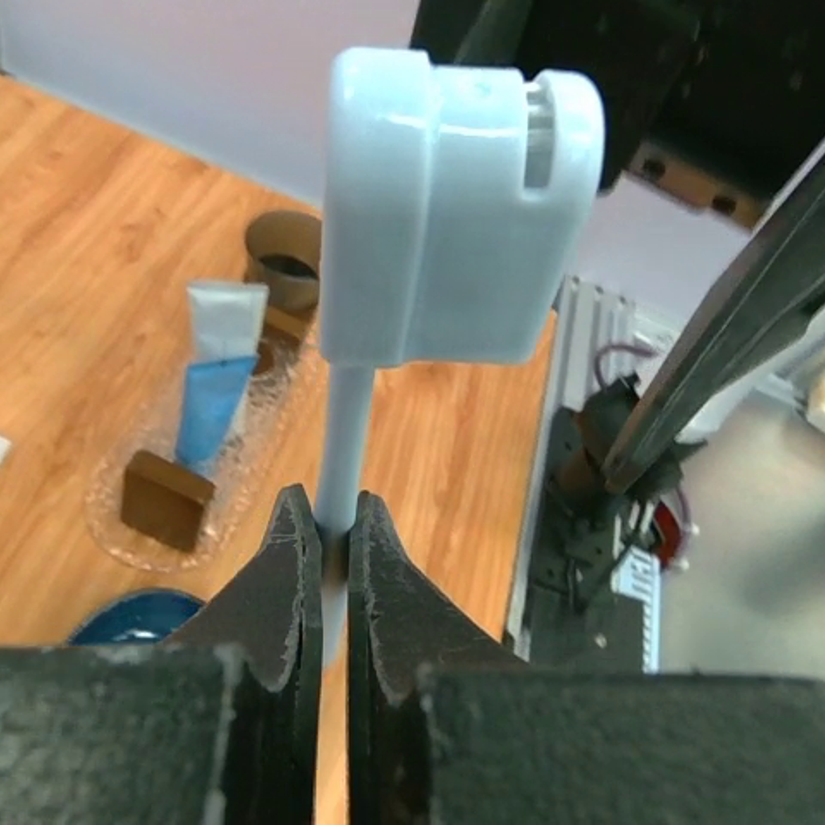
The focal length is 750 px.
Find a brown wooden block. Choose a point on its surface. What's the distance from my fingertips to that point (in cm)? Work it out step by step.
Where the fingertips would meet: pixel (336, 506), depth ≈ 14.9 cm
Brown wooden block: pixel (165, 490), depth ≈ 48.7 cm
Forward = object depth - fingertip depth = 48.7 - 14.9 = 33.8 cm
Right of the fingertips ≈ -11.5 cm
Down from the fingertips ≈ 2.9 cm
Total distance = √(forward² + right² + down²) = √(33.8² + (-11.5)² + 2.9²) = 35.8 cm
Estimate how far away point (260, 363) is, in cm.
62.7
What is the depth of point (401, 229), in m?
0.075
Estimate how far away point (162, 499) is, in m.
0.497
